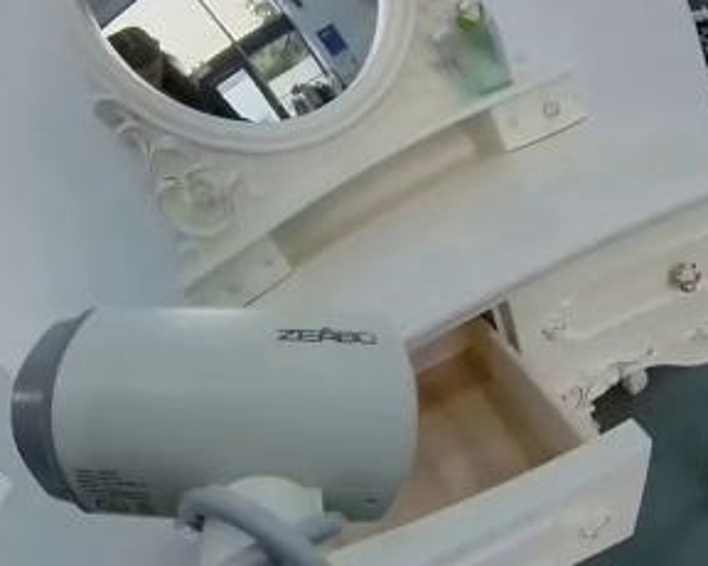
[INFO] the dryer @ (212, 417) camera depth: 9 centimeters
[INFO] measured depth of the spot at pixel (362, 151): 65 centimeters
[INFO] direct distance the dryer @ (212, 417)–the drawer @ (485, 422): 35 centimeters
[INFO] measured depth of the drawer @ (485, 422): 37 centimeters
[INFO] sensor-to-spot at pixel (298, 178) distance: 65 centimeters
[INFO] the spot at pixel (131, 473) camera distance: 8 centimeters
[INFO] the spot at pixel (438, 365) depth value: 45 centimeters
